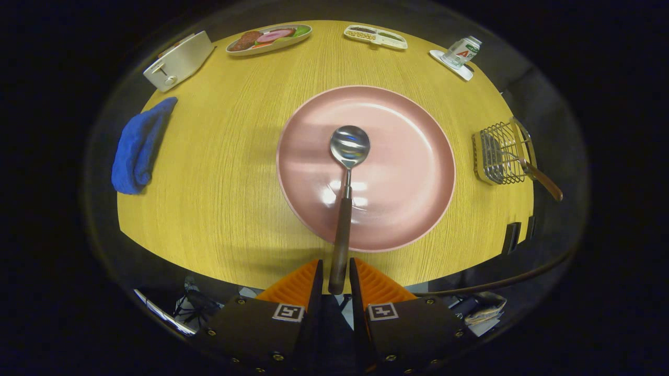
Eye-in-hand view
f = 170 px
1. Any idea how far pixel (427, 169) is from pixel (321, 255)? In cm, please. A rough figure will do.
17 centimetres.
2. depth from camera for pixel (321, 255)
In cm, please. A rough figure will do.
18 centimetres.
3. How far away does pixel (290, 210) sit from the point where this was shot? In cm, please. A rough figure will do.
18 centimetres.
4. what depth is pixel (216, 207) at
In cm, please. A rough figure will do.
17 centimetres.
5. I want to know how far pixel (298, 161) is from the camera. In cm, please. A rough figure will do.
17 centimetres.
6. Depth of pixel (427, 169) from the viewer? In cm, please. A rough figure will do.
19 centimetres.
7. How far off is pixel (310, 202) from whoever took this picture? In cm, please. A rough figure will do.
17 centimetres.
